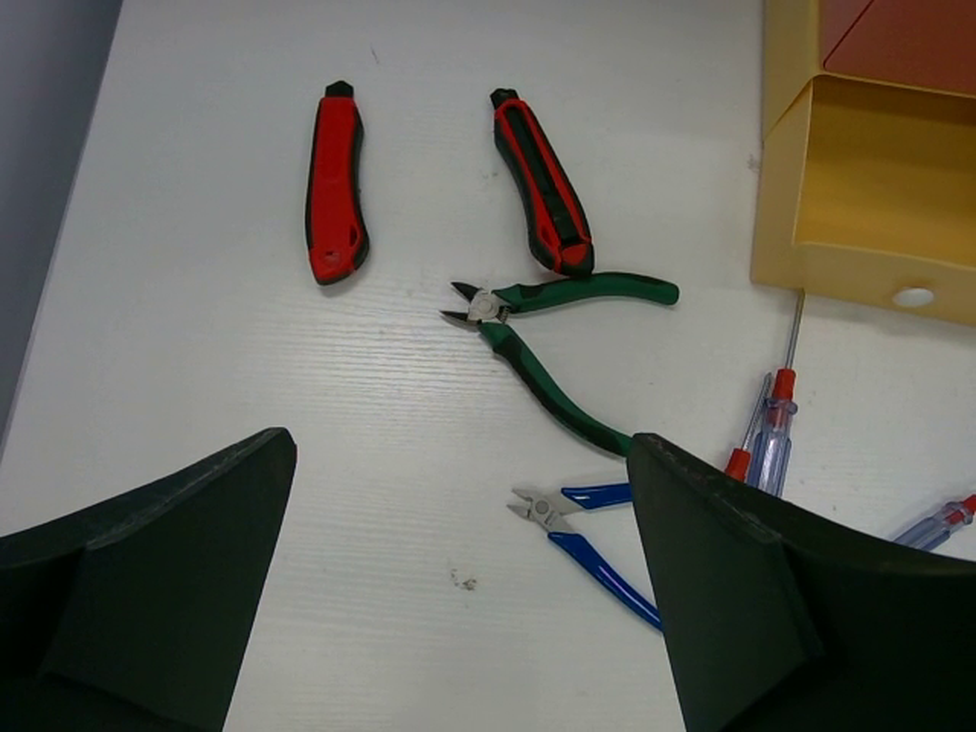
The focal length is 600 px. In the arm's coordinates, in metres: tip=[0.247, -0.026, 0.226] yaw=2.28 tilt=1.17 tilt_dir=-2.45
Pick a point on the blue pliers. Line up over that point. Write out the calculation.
Blue pliers: pixel (540, 507)
Spot straight below the gripper: (451, 506)
Offset right in the image ~ 0.053 m
Offset up in the image ~ 0.001 m
Image right, in the arm's axes = (cos(yaw), sin(yaw)) = (cos(2.28), sin(2.28)) = (-0.651, 0.759)
Image up, in the arm's axes = (-sin(yaw), cos(yaw)) = (-0.759, -0.651)
Move = offset right * image right + offset up * image up = 0.053 * (-0.651, 0.759) + 0.001 * (-0.759, -0.651) = (-0.035, 0.040) m
New position = tip + move = (0.247, -0.026) + (-0.035, 0.040) = (0.212, 0.014) m
Length of the move = sqrt((-0.035)**2 + 0.040**2) = 0.053 m
Lined up before moving (within 0.02 m)? 0.053 >= 0.02, so no
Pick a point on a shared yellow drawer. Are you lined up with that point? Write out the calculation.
Shared yellow drawer: pixel (865, 217)
Spot straight below the gripper: (451, 506)
Offset right in the image ~ 0.291 m
Offset up in the image ~ 0.205 m
Image right, in the arm's axes = (cos(yaw), sin(yaw)) = (cos(2.28), sin(2.28)) = (-0.651, 0.759)
Image up, in the arm's axes = (-sin(yaw), cos(yaw)) = (-0.759, -0.651)
Move = offset right * image right + offset up * image up = 0.291 * (-0.651, 0.759) + 0.205 * (-0.759, -0.651) = (-0.345, 0.087) m
New position = tip + move = (0.247, -0.026) + (-0.345, 0.087) = (-0.098, 0.061) m
Length of the move = sqrt((-0.345)**2 + 0.087**2) = 0.356 m
Lined up (within 0.02 m)? 0.356 >= 0.02, so no
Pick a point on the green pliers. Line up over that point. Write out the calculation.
Green pliers: pixel (490, 308)
Spot straight below the gripper: (451, 506)
Offset right in the image ~ 0.022 m
Offset up in the image ~ 0.122 m
Image right, in the arm's axes = (cos(yaw), sin(yaw)) = (cos(2.28), sin(2.28)) = (-0.651, 0.759)
Image up, in the arm's axes = (-sin(yaw), cos(yaw)) = (-0.759, -0.651)
Move = offset right * image right + offset up * image up = 0.022 * (-0.651, 0.759) + 0.122 * (-0.759, -0.651) = (-0.107, -0.063) m
New position = tip + move = (0.247, -0.026) + (-0.107, -0.063) = (0.140, -0.089) m
Length of the move = sqrt((-0.107)**2 + (-0.063)**2) = 0.124 m
Lined up before moving (within 0.02 m)? 0.124 >= 0.02, so no
